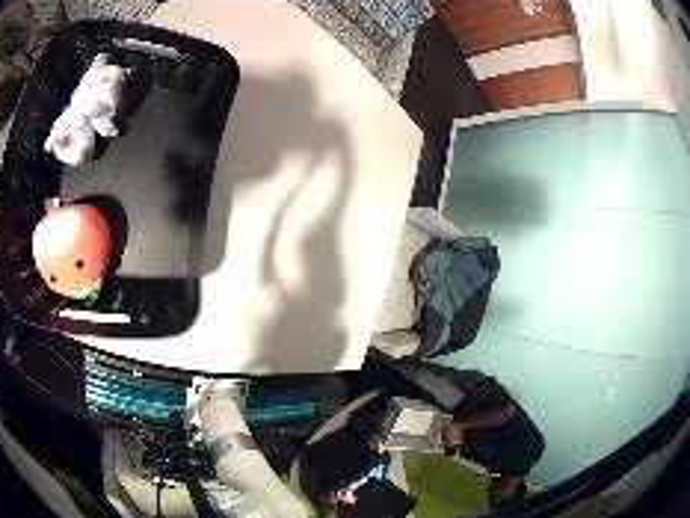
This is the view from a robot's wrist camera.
Input: Give me the depth of point (x=208, y=273). In inches, please.
Output: 13.7 in
Input: Determine whether point (x=262, y=193) is positioned at a distance of less than 30 in from the camera. True or false?
Output: true
Input: How far does point (x=522, y=199) lie from the point of view of this shot (inches)?
Output: 66.8 in
Input: What's the depth to point (x=392, y=190) (inches)?
Output: 24.5 in
